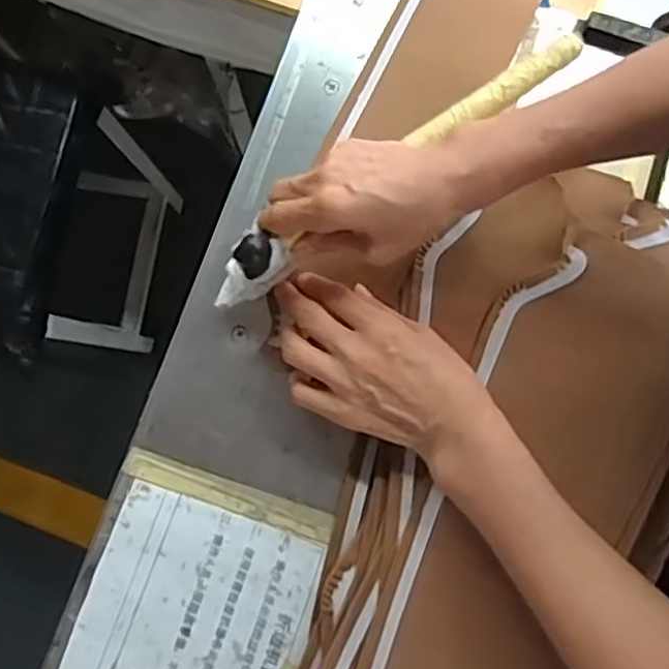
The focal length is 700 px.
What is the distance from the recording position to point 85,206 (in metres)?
1.234

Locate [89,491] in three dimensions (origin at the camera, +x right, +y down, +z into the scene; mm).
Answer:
(-459, 285, 1353)

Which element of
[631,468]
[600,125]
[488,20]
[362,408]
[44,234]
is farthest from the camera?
[44,234]

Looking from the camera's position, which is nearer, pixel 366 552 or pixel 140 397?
pixel 366 552

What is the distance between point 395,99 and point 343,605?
0.341 metres

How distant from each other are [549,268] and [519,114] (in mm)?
118

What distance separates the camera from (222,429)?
1.596 ft

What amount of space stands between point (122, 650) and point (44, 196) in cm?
59.6

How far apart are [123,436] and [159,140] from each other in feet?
1.907

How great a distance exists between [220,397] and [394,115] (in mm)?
238

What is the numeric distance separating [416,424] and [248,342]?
0.133 metres

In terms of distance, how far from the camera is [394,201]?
1.291 feet

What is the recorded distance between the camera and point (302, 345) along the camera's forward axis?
442 mm

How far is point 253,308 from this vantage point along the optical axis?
1.611 feet

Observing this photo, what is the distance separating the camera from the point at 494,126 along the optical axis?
0.392 meters

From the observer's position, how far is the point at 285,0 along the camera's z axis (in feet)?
2.126

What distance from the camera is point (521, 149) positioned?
0.380m

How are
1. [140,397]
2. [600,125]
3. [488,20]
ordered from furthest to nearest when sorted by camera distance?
[140,397] → [488,20] → [600,125]

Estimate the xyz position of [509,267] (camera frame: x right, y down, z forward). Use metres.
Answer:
(0.116, -0.047, 0.467)

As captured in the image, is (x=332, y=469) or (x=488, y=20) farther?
(x=488, y=20)

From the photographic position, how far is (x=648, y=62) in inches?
14.07

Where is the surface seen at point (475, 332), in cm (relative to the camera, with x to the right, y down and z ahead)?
(9.2, -0.4, 46.3)

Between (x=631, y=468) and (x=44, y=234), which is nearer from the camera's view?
(x=631, y=468)
